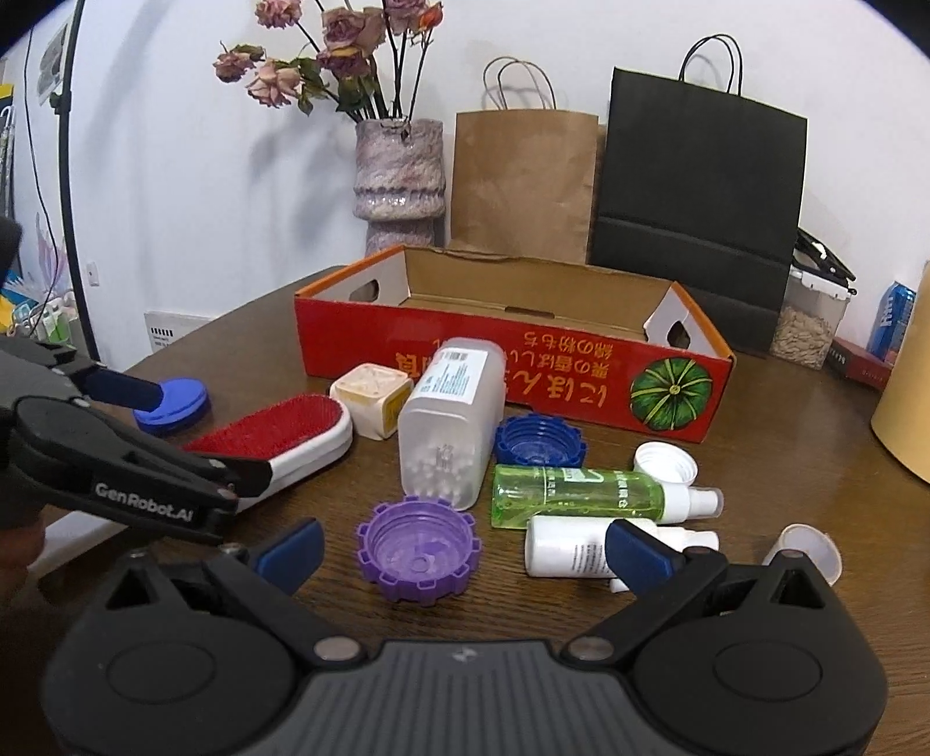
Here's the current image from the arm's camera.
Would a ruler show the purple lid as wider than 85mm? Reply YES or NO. NO.
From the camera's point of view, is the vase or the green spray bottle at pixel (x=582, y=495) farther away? The vase.
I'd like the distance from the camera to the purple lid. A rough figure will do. About 190mm.
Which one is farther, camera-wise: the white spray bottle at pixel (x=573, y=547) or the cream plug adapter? The cream plug adapter.
